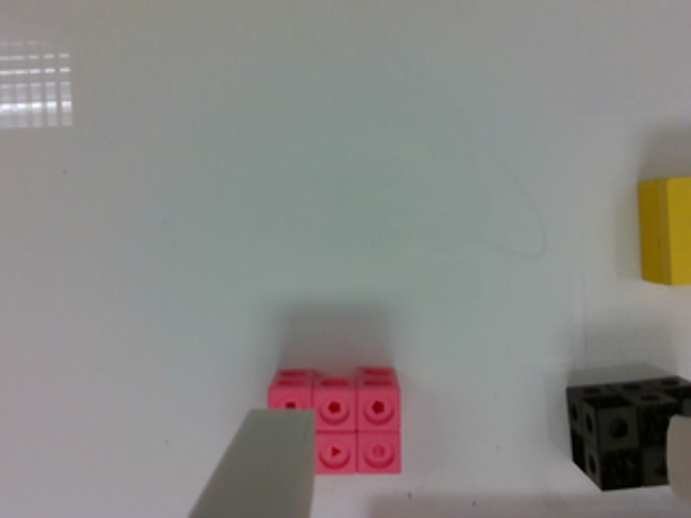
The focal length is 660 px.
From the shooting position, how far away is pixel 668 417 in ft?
0.962

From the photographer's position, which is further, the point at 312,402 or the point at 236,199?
the point at 236,199

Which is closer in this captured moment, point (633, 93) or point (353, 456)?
point (353, 456)

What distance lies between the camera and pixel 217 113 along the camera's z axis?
323 mm

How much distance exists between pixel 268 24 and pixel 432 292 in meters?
0.153

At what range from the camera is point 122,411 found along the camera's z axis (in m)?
0.328

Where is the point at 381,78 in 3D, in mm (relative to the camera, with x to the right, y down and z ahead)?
(17, -87, 323)

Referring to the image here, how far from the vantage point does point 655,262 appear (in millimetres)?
315

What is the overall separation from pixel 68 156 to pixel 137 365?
4.22 inches

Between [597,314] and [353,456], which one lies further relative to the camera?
[597,314]

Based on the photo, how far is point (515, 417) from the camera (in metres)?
0.331

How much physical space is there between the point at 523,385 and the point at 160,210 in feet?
0.652

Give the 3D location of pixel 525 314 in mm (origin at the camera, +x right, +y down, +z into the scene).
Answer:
(89, 28, 329)

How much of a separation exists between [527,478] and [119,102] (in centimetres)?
27.3

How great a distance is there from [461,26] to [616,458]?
0.213 m

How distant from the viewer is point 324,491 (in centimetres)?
33.2

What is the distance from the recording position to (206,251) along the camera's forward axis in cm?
32.6

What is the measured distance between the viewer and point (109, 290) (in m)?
0.326

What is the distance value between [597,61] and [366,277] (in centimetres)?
15.4

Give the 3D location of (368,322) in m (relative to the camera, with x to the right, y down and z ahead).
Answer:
(0.011, 0.032, 0.328)

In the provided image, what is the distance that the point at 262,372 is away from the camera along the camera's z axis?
0.329 m
